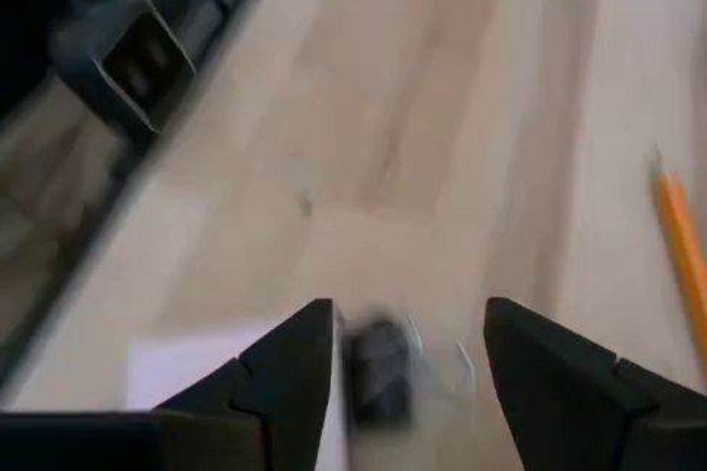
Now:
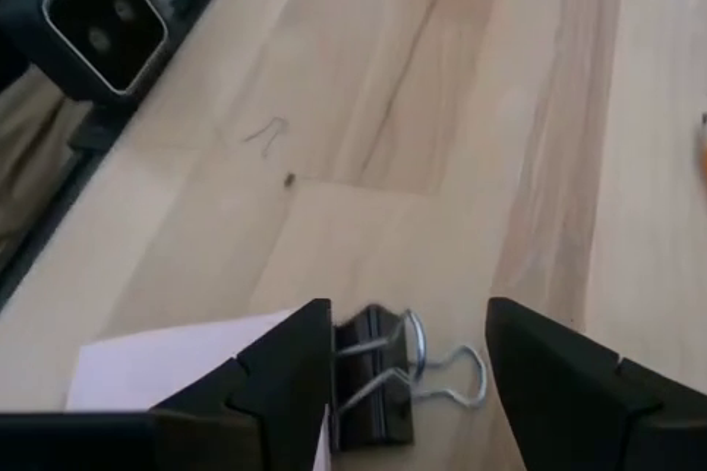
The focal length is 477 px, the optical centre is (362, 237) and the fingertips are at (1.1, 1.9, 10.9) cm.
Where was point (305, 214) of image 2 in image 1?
[322, 234]
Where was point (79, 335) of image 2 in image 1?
[131, 339]
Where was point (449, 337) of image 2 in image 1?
[443, 339]
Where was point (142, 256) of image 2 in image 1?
[180, 270]
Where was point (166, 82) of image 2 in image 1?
[191, 117]
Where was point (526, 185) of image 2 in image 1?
[508, 208]
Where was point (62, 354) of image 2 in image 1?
[117, 356]
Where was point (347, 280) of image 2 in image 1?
[359, 288]
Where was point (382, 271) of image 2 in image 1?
[387, 281]
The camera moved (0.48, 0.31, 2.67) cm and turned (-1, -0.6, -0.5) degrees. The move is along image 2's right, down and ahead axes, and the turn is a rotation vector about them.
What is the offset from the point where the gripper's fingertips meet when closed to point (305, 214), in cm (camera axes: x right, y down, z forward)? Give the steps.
Same point in image 1: (322, 234)
Lens distortion: small
With the camera's turn undone = (322, 234) rotated by (1, 0.6, 0.5) degrees = (327, 225)
Parallax in x = 327 - 305 = 22 px
Pixels from centre = 327 - 362 = -35 px
Depth = (focal length * move right - pixels from centre * move ahead) / parallax = (477 * 0.48 - (-35) * 2.67) / 22 = (228.96 - (-93.45)) / 22 = 322.41 / 22 = 14.7 cm
Right of the camera = (x - centre x) * depth / focal length = (305 - 362) * 14.7 / 477 = -1.8 cm
Down from the camera = (y - centre y) * depth / focal length = (214 - 237) * 14.7 / 477 = -0.7 cm
From the fingertips = (right, down, depth) - fingertips = (-1.8, -0.7, 14.7) - (1.1, 1.9, 10.9) = (-2.9, -2.6, 3.8) cm
Would closing now pinch that exact spot? no
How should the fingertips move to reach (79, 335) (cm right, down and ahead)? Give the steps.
Same point in image 1: (131, 339)
Lens distortion: small
With the camera's turn undone = (131, 339) rotated by (1, 0.6, 0.5) degrees = (137, 328)
Parallax in x = 137 - 79 = 58 px
Pixels from centre = 137 - 362 = -225 px
Depth = (focal length * move right - pixels from centre * move ahead) / parallax = (477 * 0.48 - (-225) * 2.67) / 58 = (228.96 - (-600.75)) / 58 = 829.71 / 58 = 14.3 cm
Right of the camera = (x - centre x) * depth / focal length = (79 - 362) * 14.3 / 477 = -8.5 cm
Down from the camera = (y - centre y) * depth / focal length = (335 - 237) * 14.3 / 477 = 2.9 cm
From the fingertips = (right, down, depth) - fingertips = (-8.5, 2.9, 14.3) - (1.1, 1.9, 10.9) = (-9.6, 1.0, 3.4) cm
Would closing now pinch that exact spot? no
